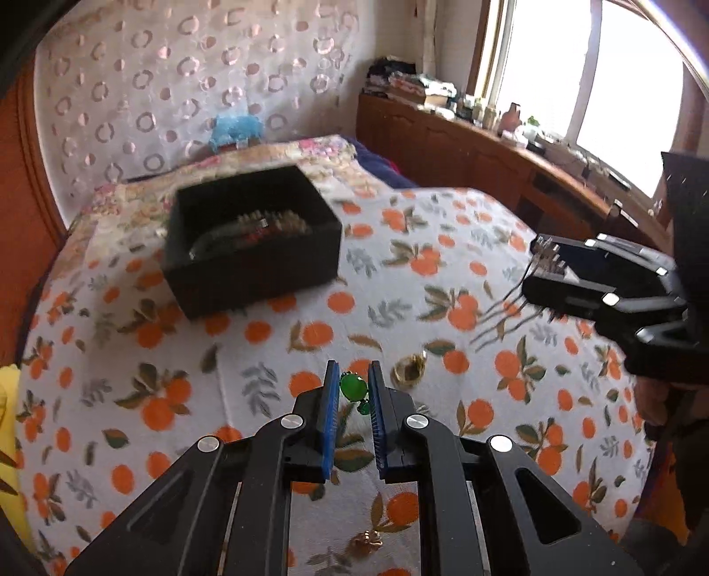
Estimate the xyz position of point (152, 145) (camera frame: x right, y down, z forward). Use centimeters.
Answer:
(-135.5, -104.9, 123.1)

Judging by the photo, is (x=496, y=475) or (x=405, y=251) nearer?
(x=496, y=475)

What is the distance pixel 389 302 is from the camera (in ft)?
0.715

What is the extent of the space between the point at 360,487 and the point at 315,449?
8.4 cm

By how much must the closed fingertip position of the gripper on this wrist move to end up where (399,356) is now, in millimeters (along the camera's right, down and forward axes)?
(33, 4, 57)

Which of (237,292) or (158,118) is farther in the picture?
(158,118)

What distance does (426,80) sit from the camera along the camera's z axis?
47.79 inches

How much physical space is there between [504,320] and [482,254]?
0.093 m

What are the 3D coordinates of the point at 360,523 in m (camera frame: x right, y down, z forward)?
(0.003, 0.122, 0.113)

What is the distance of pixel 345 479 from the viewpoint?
0.130 meters

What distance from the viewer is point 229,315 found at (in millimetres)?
192

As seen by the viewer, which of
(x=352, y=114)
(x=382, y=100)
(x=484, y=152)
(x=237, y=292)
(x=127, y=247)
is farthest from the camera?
(x=352, y=114)

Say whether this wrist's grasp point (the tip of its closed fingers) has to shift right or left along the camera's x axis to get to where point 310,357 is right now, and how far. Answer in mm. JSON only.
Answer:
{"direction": "left", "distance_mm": 29}

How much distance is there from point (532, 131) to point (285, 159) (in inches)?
53.59

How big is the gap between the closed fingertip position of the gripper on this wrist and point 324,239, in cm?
9.7

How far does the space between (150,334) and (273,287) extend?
110 mm

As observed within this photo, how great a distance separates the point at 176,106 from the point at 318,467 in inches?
80.90

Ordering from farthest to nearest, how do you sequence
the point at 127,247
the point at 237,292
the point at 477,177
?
the point at 477,177, the point at 127,247, the point at 237,292

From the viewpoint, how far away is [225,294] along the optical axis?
0.589 feet

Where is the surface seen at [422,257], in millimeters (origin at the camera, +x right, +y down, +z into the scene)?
(67, -43, 261)

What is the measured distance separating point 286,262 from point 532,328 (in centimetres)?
22.6

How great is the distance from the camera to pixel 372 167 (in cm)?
111.4

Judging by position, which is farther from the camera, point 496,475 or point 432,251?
point 432,251

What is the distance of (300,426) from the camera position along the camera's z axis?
76 mm

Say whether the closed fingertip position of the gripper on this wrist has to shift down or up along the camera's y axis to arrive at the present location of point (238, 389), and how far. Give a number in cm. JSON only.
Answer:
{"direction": "down", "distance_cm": 2.1}

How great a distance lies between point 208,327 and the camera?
0.183 meters

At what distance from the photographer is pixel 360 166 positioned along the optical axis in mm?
1103
